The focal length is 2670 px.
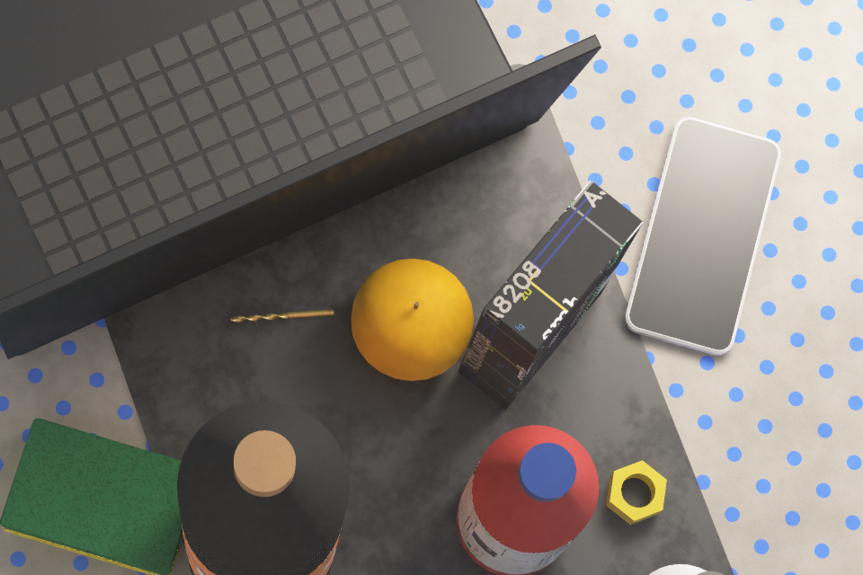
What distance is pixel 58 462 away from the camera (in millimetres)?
1564

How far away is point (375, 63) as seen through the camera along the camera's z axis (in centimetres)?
164.5

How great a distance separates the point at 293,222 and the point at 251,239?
30mm

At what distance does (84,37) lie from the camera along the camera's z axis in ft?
5.37

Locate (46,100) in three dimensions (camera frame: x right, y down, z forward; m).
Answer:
(-0.235, -0.114, 1.626)

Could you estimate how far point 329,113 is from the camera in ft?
5.37

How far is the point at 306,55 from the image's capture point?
1.64 metres

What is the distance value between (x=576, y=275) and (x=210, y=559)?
25.5cm

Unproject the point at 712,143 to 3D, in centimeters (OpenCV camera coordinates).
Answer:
(17.4, -8.9, 165.4)

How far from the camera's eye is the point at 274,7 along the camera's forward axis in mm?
1649

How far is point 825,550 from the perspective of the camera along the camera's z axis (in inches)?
63.43

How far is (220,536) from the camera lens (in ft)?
4.39

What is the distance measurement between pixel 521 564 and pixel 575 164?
0.877ft

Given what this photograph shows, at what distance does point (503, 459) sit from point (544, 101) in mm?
228
